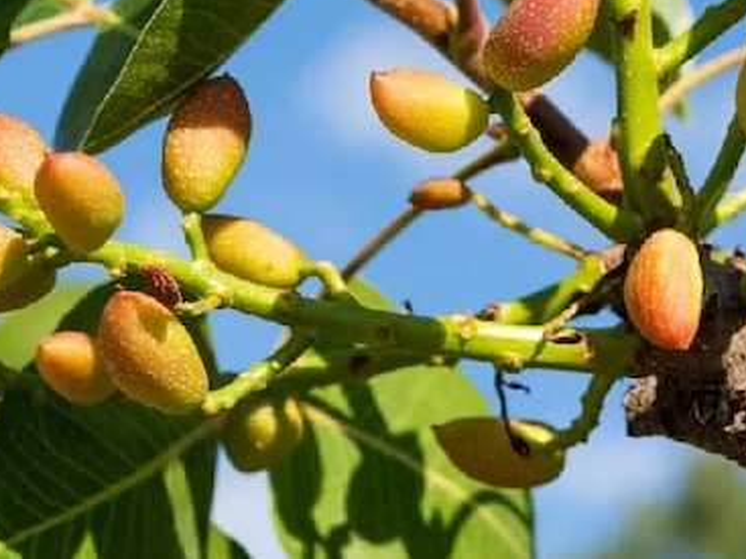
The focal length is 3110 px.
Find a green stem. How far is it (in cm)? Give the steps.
Location: (562, 173)
Opposite edges: (490, 94), (627, 238)
Size in the image = sqrt((627 - 490)**2 + (238 - 94)**2) = 199 px
Actual size ~ 2.3 cm
Depth = focal length * actual size / size in the image = 3110 * 2.3 / 199 = 35.9 cm
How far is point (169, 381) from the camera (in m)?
0.333
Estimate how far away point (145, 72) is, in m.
0.347
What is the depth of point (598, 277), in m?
0.365
